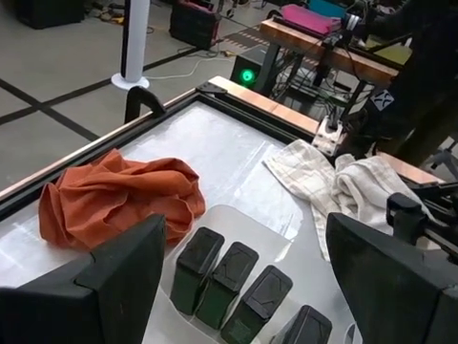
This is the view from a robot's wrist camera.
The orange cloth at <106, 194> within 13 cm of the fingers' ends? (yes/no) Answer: no
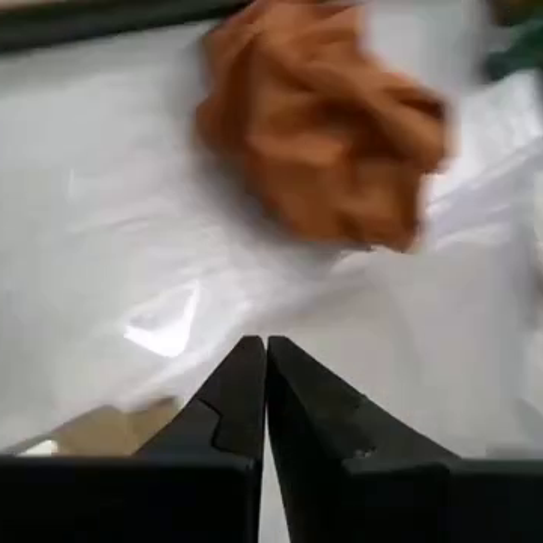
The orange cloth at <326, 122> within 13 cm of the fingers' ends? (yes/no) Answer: no
